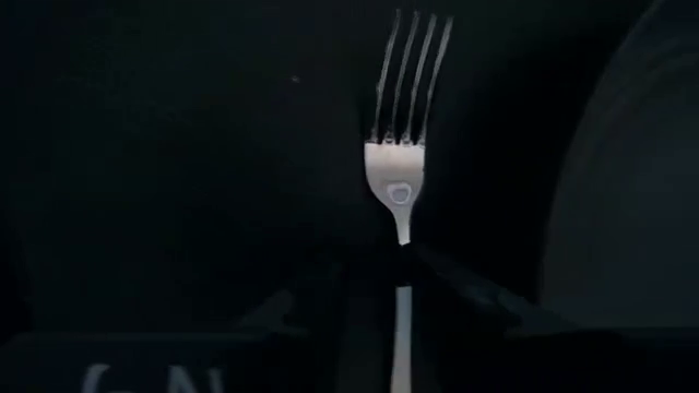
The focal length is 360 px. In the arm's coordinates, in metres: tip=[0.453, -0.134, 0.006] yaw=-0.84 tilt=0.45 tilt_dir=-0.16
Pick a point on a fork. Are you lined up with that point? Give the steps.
Fork: at (403, 174)
Going straight down, the gripper lands at: (379, 258)
Error right in the image ≈ 0.007 m
Error up in the image ≈ 0.027 m
Image right, in the arm's axes = (cos(yaw), sin(yaw)) = (cos(-0.84), sin(-0.84)) = (0.667, -0.745)
Image up, in the arm's axes = (-sin(yaw), cos(yaw)) = (0.745, 0.667)
Move = error right × image right + error up × image up = 0.007 × (0.667, -0.745) + 0.027 × (0.745, 0.667) = (0.025, 0.013) m
New position = tip + move = (0.453, -0.134) + (0.025, 0.013) = (0.478, -0.121) m
Length of the move = √(0.025² + 0.013²) = 0.028 m
Lined up (within 0.02 m)? 0.028 ≥ 0.02, so no
